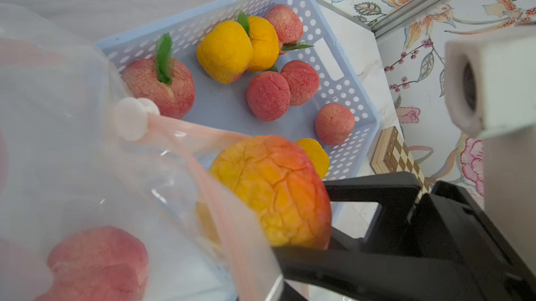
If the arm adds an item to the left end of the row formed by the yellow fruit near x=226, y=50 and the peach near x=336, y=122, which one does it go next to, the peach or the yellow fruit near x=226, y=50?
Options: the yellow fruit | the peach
the yellow fruit
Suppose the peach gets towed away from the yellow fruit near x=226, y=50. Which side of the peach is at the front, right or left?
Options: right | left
right
